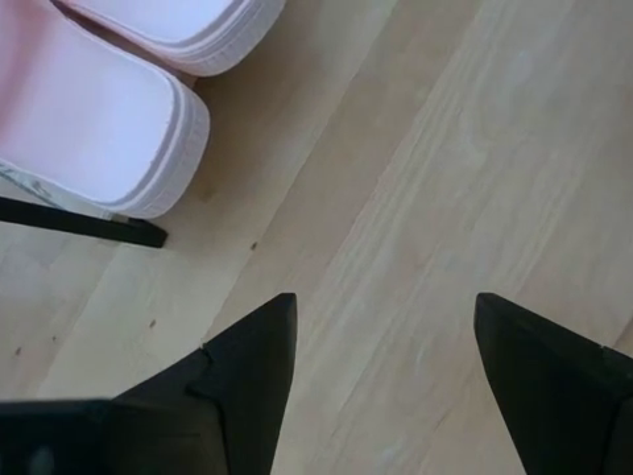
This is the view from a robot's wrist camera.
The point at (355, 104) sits 0.26 meters from the camera.
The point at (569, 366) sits 0.07 meters from the camera.
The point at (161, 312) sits 0.28 meters from the camera.
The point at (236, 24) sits 0.20 meters from the camera.
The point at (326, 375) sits 0.23 meters from the camera.
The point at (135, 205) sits 0.21 meters from the camera.
